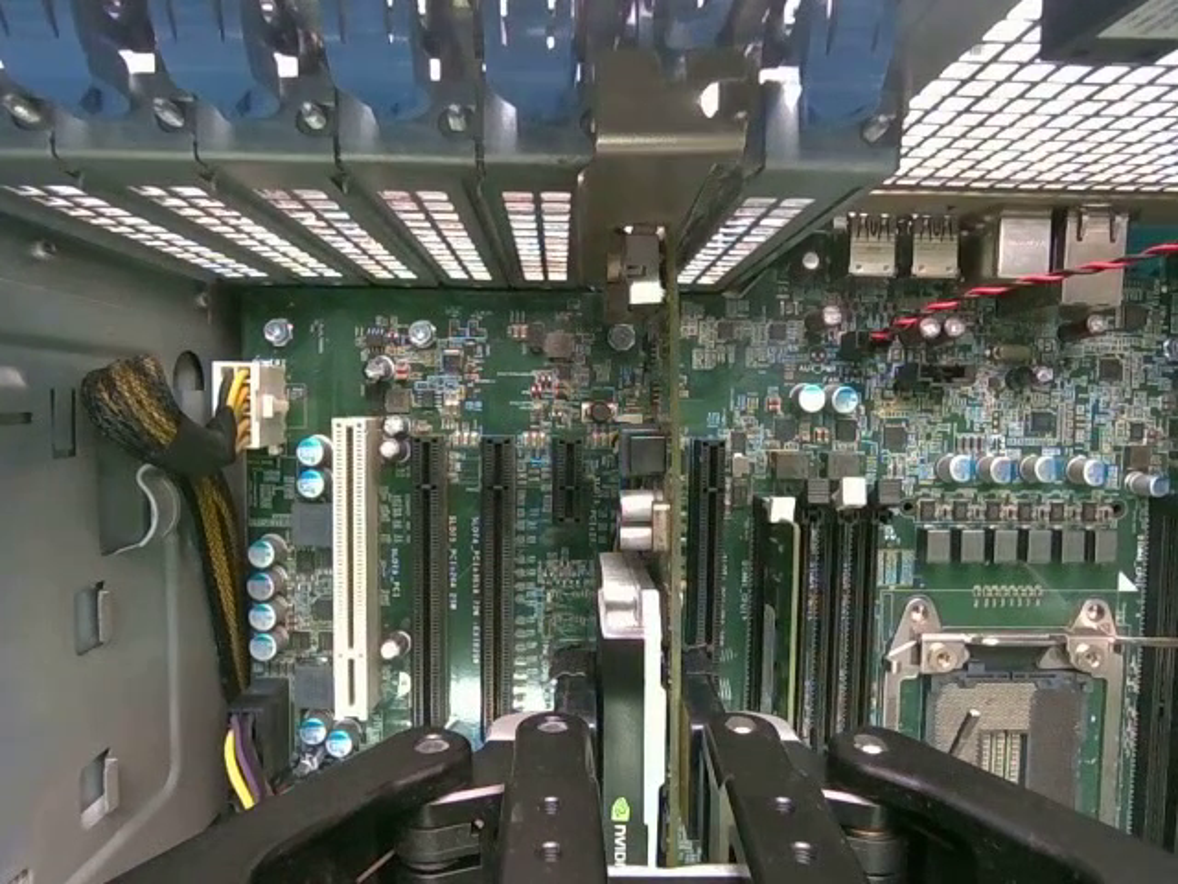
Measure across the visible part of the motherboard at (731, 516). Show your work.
Actual size: about 27.8 cm
Edge pixels: (246, 486), (1154, 543)
Size in the image = sqrt((1154 - 246)^2 + (543 - 486)^2) = 910 px
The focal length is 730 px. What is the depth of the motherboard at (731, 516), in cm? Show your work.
Depth = focal length * actual size / size in the image = 730 * 27.8 / 910 = 22.3 cm
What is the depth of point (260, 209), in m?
0.129
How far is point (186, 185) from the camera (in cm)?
11.5
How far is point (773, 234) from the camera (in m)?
0.146
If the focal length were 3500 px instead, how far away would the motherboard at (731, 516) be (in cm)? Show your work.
Depth = focal length * actual size / size in the image = 3500 * 27.8 / 910 = 106.9 cm
